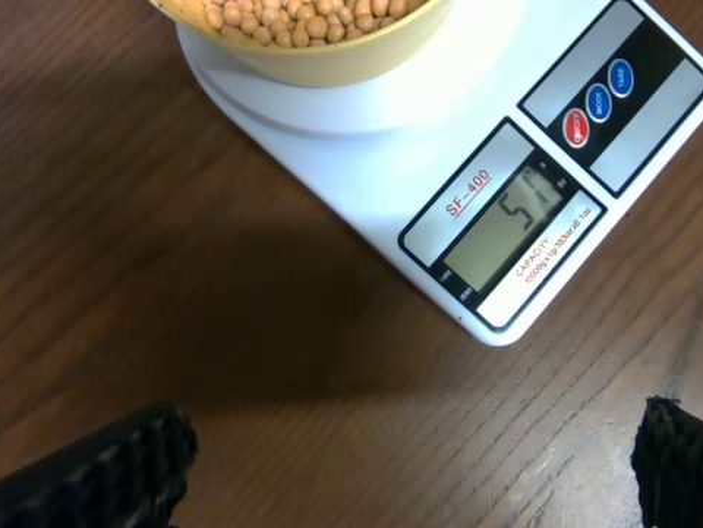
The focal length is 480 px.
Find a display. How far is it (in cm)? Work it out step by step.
Position in the image: (513, 217)
Edges: (461, 276), (546, 181)
Size in pixels = √((546 - 461)² + (276 - 181)²) = 127 px
Real size ≈ 5.0 cm
Distance = focal length · real size / size in pixels = 480 · 5.0 / 127 = 18.9 cm
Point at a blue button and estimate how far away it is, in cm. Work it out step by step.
Position in the image: (621, 75)
Edges: (620, 59), (620, 97)
Size in pixels = 97 - 59 = 38 px
Real size ≈ 1.6 cm
Distance = focal length · real size / size in pixels = 480 · 1.6 / 38 = 20.2 cm
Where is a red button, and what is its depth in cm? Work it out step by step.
Position in the image: (576, 119)
Edges: (577, 109), (577, 147)
Size in pixels = 147 - 109 = 38 px
Real size ≈ 1.5 cm
Distance = focal length · real size / size in pixels = 480 · 1.5 / 38 = 18.9 cm
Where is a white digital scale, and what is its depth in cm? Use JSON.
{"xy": [481, 156], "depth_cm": 18.3}
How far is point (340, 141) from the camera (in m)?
0.182
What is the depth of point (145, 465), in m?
0.083
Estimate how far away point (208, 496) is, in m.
0.178
